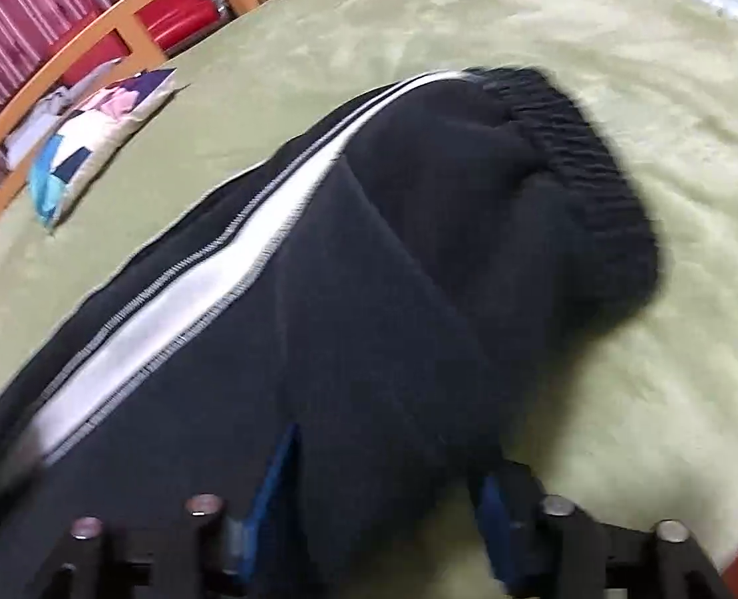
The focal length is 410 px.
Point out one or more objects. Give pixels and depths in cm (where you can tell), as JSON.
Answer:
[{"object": "patchwork cushion", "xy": [99, 135], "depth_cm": 54.8}, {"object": "ribbed elastic waistband", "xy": [583, 163]}, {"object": "wooden rail", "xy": [118, 24], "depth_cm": 70.5}]

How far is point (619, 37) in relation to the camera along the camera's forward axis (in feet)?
0.933

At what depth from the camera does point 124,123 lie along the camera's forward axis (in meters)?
0.576

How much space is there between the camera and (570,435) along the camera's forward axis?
0.453 feet

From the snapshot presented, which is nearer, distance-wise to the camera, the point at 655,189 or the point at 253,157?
the point at 655,189

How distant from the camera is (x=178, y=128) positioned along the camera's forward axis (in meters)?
0.511

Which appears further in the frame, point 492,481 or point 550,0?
point 550,0

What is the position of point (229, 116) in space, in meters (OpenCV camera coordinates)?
(-0.172, -0.229, 0.453)

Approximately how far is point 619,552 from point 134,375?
24.6 centimetres

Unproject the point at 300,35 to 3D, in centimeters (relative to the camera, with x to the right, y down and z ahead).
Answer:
(-11.4, -43.3, 56.6)

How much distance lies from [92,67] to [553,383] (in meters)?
2.351

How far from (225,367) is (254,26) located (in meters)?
0.859

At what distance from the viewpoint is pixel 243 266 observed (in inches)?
8.63

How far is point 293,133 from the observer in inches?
13.93

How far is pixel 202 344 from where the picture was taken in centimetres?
20.7

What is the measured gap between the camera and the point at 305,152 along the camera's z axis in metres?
0.221

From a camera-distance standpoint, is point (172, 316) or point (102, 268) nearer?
point (172, 316)

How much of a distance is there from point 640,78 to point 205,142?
1.469 ft
